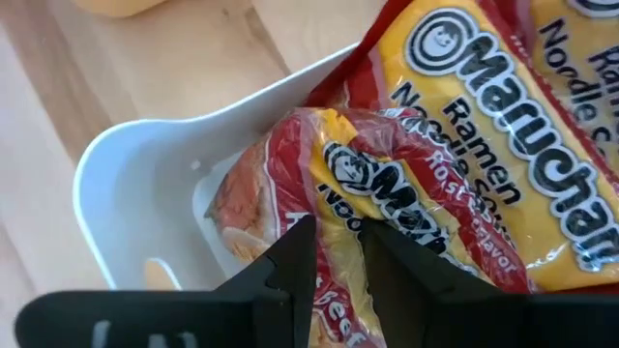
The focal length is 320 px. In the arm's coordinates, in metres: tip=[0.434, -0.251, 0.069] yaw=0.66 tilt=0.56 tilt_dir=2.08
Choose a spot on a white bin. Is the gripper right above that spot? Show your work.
White bin: pixel (156, 163)
Spot straight below the gripper: (343, 229)
Offset right in the image ≈ -0.076 m
Offset up in the image ≈ 0.028 m
Image right, in the arm's axes = (cos(yaw), sin(yaw)) = (cos(0.66), sin(0.66)) = (0.790, 0.613)
Image up, in the arm's axes = (-sin(yaw), cos(yaw)) = (-0.613, 0.790)
Move = offset right × image right + offset up × image up = -0.076 × (0.790, 0.613) + 0.028 × (-0.613, 0.790) = (-0.077, -0.024) m
New position = tip + move = (0.434, -0.251) + (-0.077, -0.024) = (0.357, -0.275) m
Distance to move = √((-0.077)² + (-0.024)²) = 0.081 m
Lined up (within 0.02 m)? 0.081 ≥ 0.02, so no
